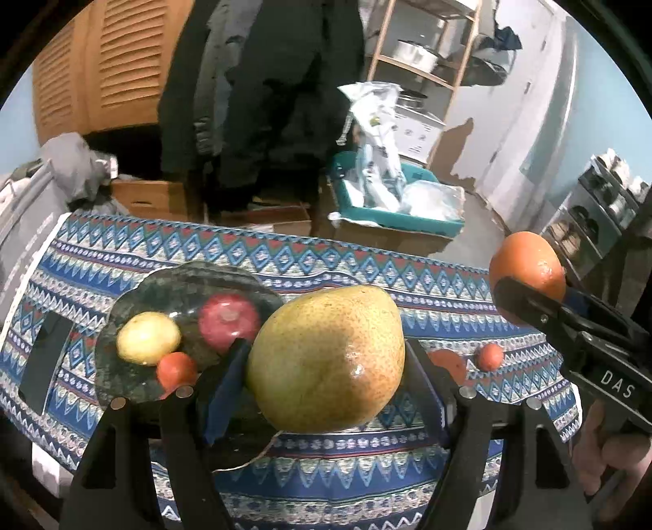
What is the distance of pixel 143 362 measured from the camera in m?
0.203

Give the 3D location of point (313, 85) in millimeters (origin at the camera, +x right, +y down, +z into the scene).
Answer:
(-23, -433, 451)

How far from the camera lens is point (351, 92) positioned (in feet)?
1.362

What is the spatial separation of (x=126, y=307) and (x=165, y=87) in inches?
20.47

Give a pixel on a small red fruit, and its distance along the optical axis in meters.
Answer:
(490, 356), 0.311 meters

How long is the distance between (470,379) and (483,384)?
29 mm

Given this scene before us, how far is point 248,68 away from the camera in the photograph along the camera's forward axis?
349 millimetres

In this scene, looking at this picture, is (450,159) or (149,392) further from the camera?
(450,159)

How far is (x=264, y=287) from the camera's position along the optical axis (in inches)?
11.07

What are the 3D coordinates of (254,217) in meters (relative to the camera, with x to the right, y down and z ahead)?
(-0.216, -0.178, 0.737)

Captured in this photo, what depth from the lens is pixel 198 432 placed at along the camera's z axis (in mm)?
58

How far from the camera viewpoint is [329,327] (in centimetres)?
9.3

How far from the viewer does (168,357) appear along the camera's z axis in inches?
8.32

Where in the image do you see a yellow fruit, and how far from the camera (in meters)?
(146, 337), 0.205 meters

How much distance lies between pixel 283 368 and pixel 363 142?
1.859ft

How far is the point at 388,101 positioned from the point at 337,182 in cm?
27.1

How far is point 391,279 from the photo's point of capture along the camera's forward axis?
38.3cm

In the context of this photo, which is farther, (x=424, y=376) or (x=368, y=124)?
(x=368, y=124)

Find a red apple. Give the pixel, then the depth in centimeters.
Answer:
(227, 320), 23.5 centimeters

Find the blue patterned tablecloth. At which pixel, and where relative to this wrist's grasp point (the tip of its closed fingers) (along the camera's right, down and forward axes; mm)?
(326, 261), offset (3, -54, 222)

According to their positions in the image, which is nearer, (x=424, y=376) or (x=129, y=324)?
(x=424, y=376)

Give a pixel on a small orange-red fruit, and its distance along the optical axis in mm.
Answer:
(176, 368), 208 mm

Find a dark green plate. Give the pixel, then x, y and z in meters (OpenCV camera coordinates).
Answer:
[162,294], at (-0.197, 0.023, 0.259)
